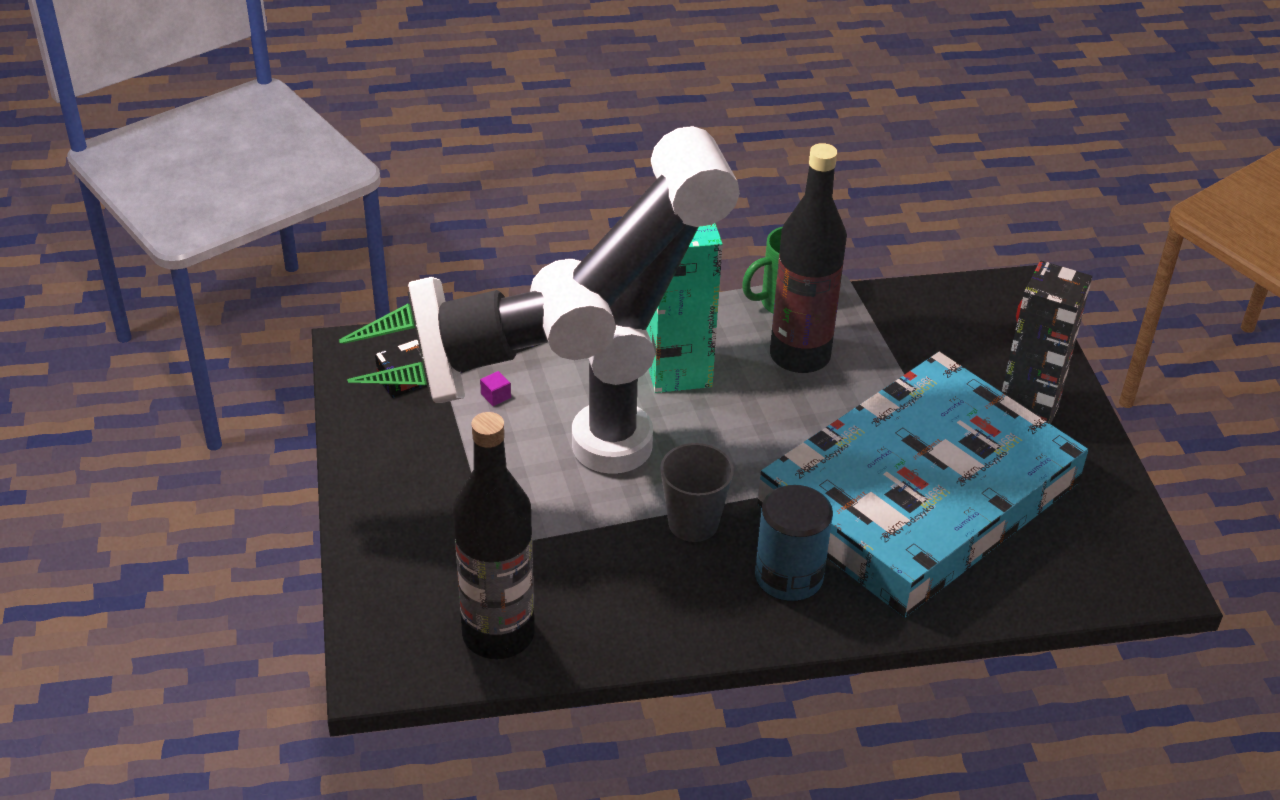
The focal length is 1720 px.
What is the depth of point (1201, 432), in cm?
332.3
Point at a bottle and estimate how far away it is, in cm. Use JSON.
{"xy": [809, 272], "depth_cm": 200.0}
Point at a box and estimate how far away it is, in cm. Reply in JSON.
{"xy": [1045, 338], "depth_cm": 194.1}
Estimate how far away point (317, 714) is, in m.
2.790
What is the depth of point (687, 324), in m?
2.008
